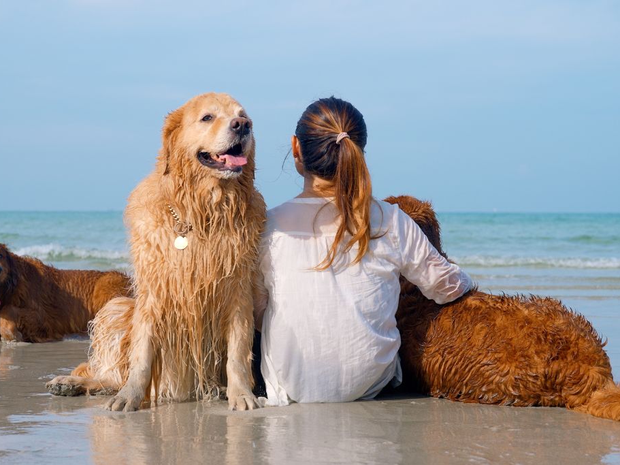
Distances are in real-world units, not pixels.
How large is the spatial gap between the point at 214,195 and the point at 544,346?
186cm

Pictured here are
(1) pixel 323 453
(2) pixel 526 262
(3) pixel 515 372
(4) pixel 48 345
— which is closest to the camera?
(1) pixel 323 453

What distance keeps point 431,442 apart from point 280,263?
125cm

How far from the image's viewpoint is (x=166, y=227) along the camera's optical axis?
413 cm

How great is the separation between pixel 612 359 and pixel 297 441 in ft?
10.4

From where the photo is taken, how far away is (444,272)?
14.1ft

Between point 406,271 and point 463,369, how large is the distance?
1.98 ft

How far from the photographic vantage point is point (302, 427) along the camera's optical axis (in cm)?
367

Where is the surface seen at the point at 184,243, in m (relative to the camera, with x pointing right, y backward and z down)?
(-0.65, -4.10, 0.06)

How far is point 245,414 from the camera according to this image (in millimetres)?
3925

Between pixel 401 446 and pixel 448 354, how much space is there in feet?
3.20

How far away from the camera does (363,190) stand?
4.06 metres

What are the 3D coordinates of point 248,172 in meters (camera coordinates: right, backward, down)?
(-0.33, -4.18, -0.32)

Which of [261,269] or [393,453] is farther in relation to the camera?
[261,269]

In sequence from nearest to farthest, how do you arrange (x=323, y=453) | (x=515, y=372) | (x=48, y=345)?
(x=323, y=453), (x=515, y=372), (x=48, y=345)

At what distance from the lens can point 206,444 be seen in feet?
11.0

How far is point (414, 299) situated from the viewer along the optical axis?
182 inches

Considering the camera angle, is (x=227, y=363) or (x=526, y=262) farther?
(x=526, y=262)

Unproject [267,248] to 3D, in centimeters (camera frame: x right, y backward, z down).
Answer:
(-23, -420, 9)

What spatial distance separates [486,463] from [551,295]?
7890 mm

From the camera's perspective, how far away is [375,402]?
429cm

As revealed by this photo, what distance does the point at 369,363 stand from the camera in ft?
13.6
